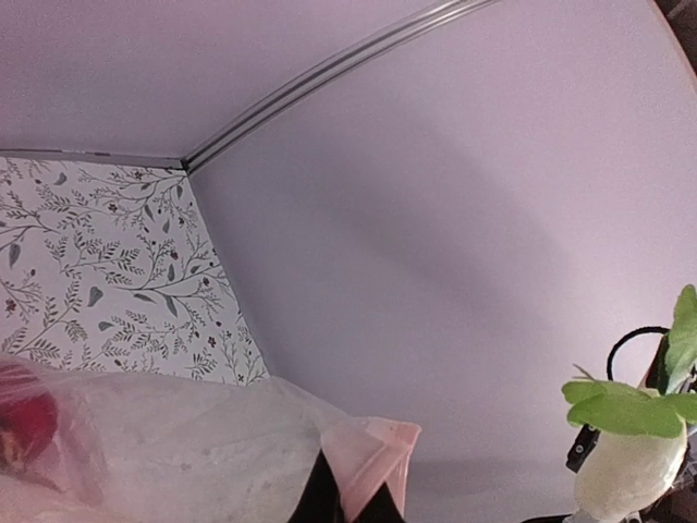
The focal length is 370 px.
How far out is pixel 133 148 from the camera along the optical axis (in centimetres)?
53.9

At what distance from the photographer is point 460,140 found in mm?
556

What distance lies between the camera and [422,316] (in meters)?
0.62

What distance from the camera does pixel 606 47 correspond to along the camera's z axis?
17.84 inches

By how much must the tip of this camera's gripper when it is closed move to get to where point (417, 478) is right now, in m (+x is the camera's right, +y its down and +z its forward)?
(0.150, 0.408, 0.571)

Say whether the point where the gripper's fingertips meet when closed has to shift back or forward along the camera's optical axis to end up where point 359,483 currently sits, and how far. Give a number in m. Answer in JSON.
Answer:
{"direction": "back", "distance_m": 0.027}

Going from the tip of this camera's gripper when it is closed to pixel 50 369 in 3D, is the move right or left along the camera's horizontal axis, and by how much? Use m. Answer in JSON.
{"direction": "left", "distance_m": 0.324}

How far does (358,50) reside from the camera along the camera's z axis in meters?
0.56

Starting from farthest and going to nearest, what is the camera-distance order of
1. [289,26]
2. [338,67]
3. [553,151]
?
[338,67], [553,151], [289,26]

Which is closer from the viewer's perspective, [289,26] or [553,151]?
[289,26]

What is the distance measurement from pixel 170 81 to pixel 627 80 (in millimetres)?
716

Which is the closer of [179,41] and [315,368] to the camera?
[179,41]

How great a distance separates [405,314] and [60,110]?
1.988 ft

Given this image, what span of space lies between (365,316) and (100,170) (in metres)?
0.50

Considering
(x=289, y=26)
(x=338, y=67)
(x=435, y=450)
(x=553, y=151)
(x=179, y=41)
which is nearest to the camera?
(x=179, y=41)

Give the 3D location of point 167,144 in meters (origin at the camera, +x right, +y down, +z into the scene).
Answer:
(-0.319, -0.201, 0.594)

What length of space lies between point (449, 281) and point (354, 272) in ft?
0.53

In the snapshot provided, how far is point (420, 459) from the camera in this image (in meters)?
0.66

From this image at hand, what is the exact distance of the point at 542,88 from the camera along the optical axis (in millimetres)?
502

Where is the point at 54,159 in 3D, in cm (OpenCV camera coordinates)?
(-39.6, -13.2, 38.8)

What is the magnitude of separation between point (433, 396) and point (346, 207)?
373 millimetres

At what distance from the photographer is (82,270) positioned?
0.39 metres

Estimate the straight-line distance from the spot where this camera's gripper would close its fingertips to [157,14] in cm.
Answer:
41.4

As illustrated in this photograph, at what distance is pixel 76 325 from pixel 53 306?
36 millimetres

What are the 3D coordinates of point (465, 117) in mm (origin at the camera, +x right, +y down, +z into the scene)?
(193, -224, 547)

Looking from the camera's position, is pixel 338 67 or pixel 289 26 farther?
pixel 338 67

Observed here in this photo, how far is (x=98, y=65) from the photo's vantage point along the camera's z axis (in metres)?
0.32
